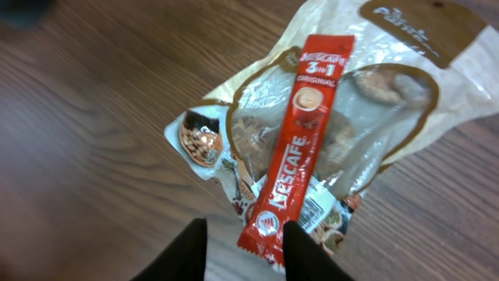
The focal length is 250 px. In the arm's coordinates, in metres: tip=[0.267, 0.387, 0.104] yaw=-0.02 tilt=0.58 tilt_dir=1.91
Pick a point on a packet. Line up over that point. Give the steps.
Packet: pixel (418, 85)
Spot straight below the gripper: (272, 205)
Gap right in the picture ~ 0.094 m
Gap up in the picture ~ 0.079 m
Picture right, in the arm's axes = (cos(yaw), sin(yaw)) = (cos(-0.02), sin(-0.02)) = (1.000, -0.020)
Picture up, in the arm's axes = (-sin(yaw), cos(yaw)) = (0.020, 1.000)
Move = gap right * picture right + gap up * picture up = 0.094 * (1.000, -0.020) + 0.079 * (0.020, 1.000) = (0.096, 0.077) m
Target = tip + move = (0.267, 0.387) + (0.096, 0.077) = (0.363, 0.464) m
Distance to move = sqrt(0.096**2 + 0.077**2) = 0.123 m
Lined up before the move (within 0.02 m)? 0.123 >= 0.02, so no
